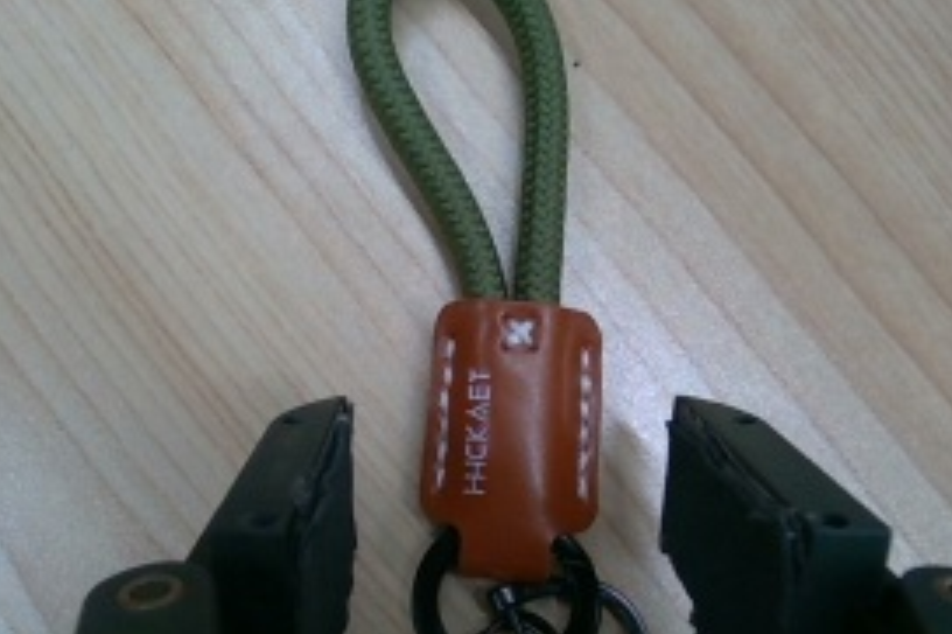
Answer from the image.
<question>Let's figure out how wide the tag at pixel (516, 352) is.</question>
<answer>About 2.4 centimeters</answer>
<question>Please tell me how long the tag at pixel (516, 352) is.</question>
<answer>About 3.9 centimeters</answer>
